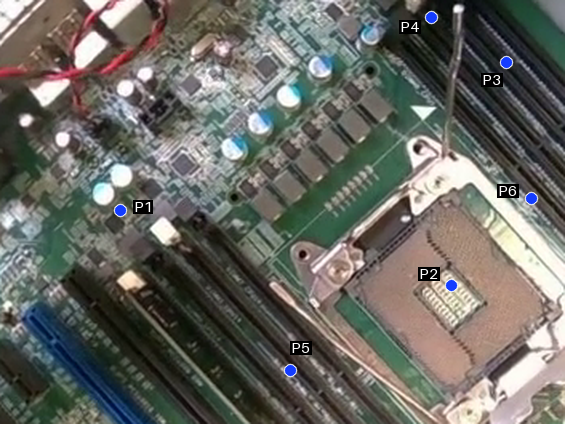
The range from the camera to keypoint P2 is 23 centimeters.
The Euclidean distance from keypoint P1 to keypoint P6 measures 15 centimeters.
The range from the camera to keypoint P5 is 23 centimeters.
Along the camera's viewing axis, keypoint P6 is 23 centimeters out.
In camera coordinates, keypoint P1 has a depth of 23 centimeters.
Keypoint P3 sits 23 centimeters from the camera.
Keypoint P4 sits 23 centimeters from the camera.
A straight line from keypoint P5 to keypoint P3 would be 13 centimeters long.
